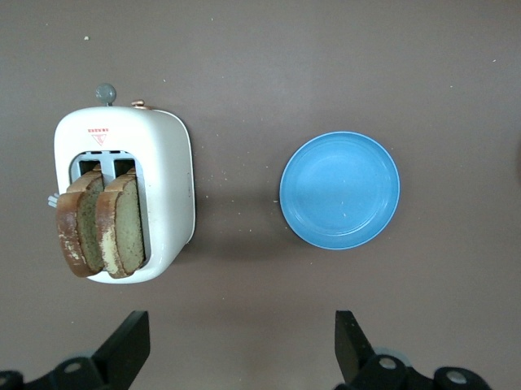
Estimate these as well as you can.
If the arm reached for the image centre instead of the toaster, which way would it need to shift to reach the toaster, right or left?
Left.
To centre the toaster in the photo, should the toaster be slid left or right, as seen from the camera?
Right.
